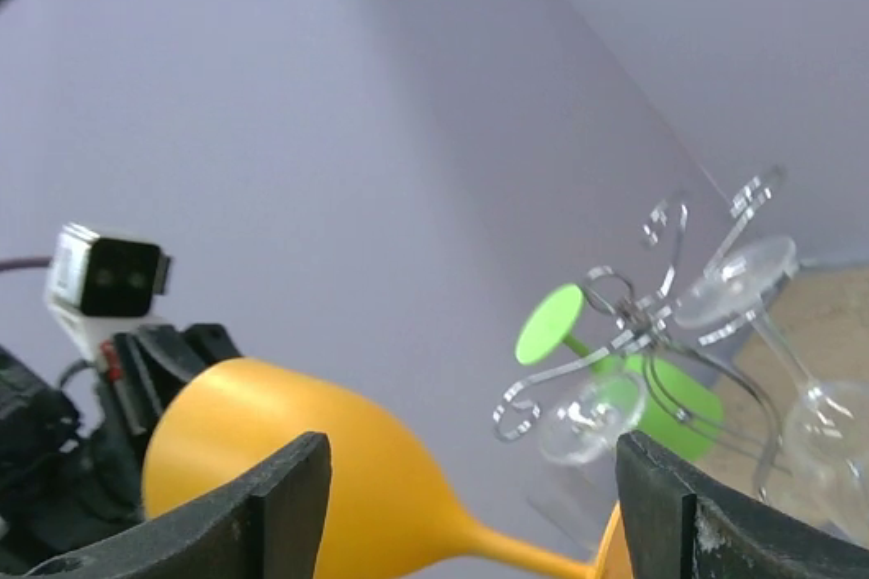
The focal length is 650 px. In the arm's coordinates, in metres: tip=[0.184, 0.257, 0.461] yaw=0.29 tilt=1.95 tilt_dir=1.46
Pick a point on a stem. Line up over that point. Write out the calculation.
Stem: at (764, 327)
Where the gripper would land: below the picture
Offset right in the picture ≈ 0.091 m
Offset up in the picture ≈ 0.194 m
Picture right, in the arm's axes = (cos(yaw), sin(yaw)) = (cos(0.29), sin(0.29)) = (0.958, 0.286)
Picture up, in the arm's axes = (-sin(yaw), cos(yaw)) = (-0.286, 0.958)
Move = offset right × picture right + offset up × picture up = 0.091 × (0.958, 0.286) + 0.194 × (-0.286, 0.958) = (0.032, 0.212) m
New position = tip + move = (0.184, 0.257) + (0.032, 0.212) = (0.216, 0.469) m
Length of the move = √(0.032² + 0.212²) = 0.214 m
Lined up already (within 0.02 m)? 0.214 ≥ 0.02, so no
